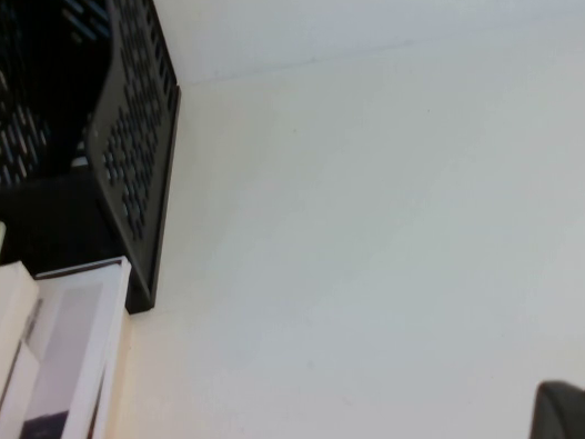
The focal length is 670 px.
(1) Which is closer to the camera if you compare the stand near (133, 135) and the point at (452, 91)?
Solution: The stand near (133, 135)
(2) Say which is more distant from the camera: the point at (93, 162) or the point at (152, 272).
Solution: The point at (152, 272)
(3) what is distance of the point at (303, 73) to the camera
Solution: Approximately 56.2 cm
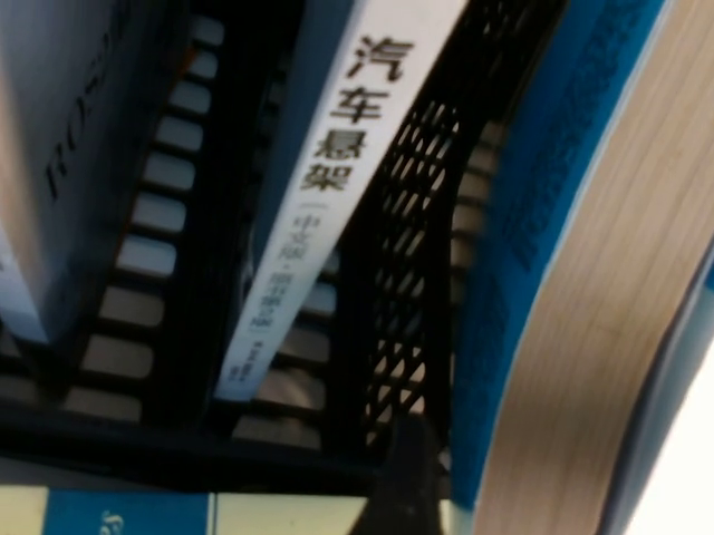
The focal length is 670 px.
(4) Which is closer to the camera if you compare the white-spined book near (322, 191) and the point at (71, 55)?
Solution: The white-spined book near (322, 191)
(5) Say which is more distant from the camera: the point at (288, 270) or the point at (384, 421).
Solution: The point at (384, 421)
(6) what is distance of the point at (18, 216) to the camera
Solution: Approximately 15.8 cm
